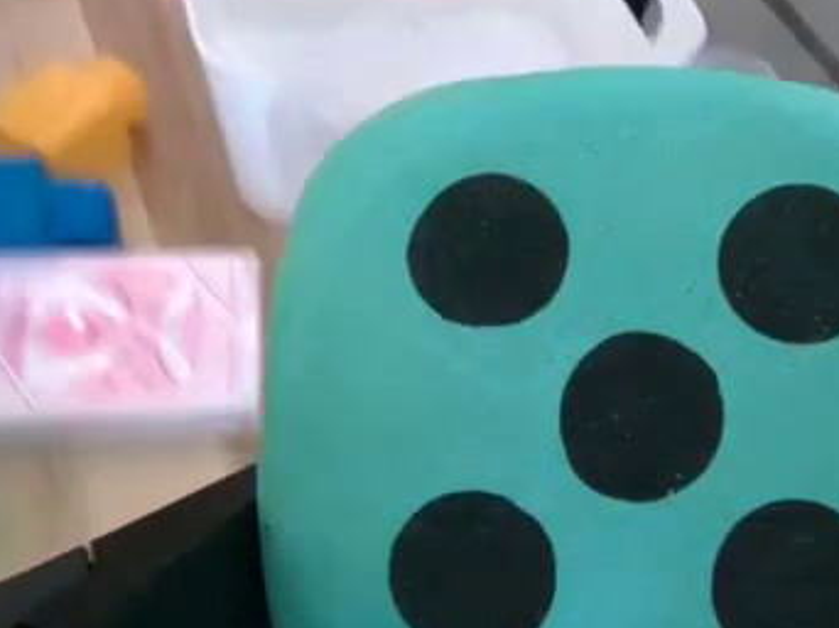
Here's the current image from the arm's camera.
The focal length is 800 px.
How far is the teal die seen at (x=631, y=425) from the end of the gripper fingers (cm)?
3.3
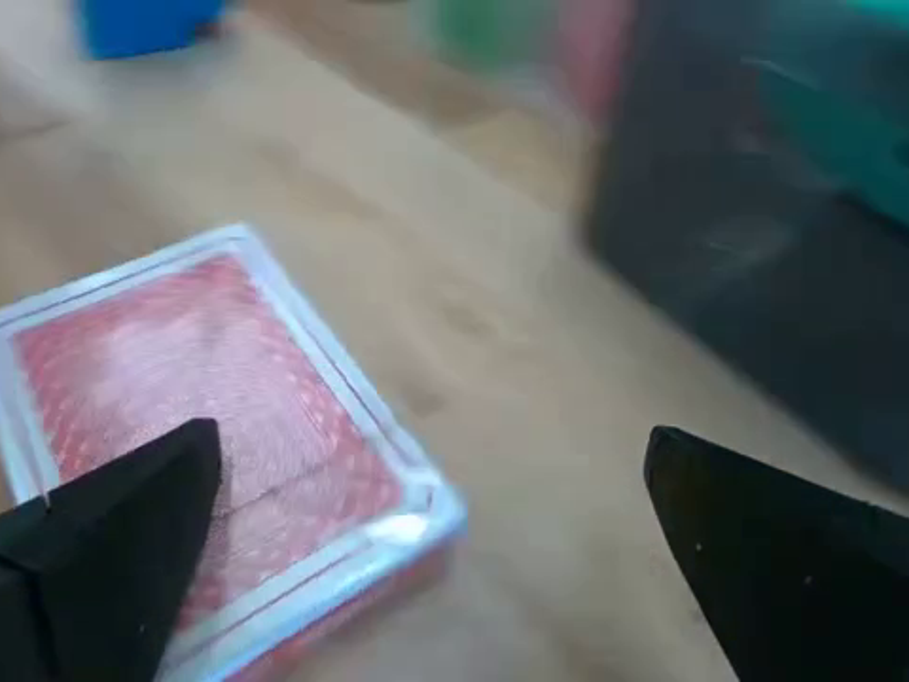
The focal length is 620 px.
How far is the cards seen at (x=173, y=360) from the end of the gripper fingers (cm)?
5.5
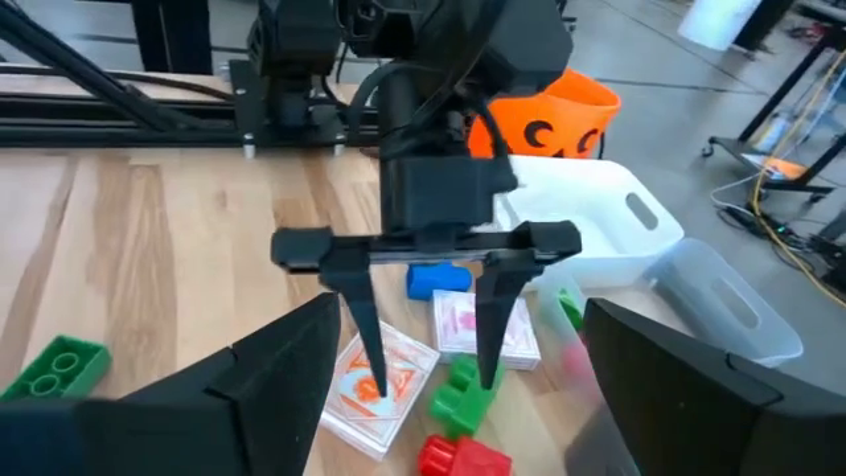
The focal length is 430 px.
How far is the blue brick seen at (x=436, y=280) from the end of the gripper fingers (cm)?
28.6
